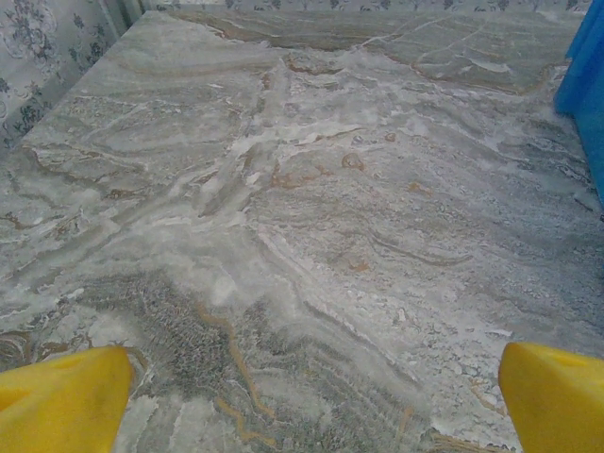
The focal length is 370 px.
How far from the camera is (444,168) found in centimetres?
21.9

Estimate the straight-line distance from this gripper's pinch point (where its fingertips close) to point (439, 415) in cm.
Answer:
7.5

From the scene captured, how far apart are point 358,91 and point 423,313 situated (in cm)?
17.9

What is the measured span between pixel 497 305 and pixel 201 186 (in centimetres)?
16.9

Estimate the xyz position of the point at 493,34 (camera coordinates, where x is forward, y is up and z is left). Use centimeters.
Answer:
(31.8, 16.7, -16.2)

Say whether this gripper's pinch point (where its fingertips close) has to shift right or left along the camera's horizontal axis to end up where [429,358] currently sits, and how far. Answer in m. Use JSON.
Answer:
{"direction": "right", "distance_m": 0.049}

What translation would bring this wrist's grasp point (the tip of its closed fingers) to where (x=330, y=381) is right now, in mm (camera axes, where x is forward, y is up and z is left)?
(55, -27, -8)

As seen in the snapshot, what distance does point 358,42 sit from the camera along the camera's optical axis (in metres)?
0.322

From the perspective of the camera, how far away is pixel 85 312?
0.173 meters

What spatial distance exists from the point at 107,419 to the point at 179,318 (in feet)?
0.277

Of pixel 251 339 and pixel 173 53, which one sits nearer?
pixel 251 339

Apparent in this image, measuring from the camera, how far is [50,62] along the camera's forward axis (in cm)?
33.4

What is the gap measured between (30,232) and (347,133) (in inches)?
7.77

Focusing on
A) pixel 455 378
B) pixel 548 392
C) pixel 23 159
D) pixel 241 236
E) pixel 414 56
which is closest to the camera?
pixel 548 392

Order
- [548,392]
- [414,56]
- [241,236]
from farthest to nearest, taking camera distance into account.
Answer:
1. [414,56]
2. [241,236]
3. [548,392]

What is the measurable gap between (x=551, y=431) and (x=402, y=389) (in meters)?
0.075

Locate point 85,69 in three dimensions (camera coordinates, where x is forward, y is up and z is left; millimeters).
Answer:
(374, 161, 226)

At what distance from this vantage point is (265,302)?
17.1cm

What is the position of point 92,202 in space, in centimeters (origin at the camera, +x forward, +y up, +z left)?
(21.8, 1.5, 12.7)

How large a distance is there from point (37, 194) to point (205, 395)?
172mm

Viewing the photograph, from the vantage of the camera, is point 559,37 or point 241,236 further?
point 559,37

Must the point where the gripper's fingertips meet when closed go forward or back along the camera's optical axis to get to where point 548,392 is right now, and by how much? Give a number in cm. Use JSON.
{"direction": "back", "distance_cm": 1.9}

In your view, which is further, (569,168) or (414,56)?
(414,56)

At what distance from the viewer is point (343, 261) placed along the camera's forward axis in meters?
0.182

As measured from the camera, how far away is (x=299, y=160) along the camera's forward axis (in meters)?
0.230

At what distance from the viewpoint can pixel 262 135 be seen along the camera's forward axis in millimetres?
248

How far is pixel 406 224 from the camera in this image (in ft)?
0.639
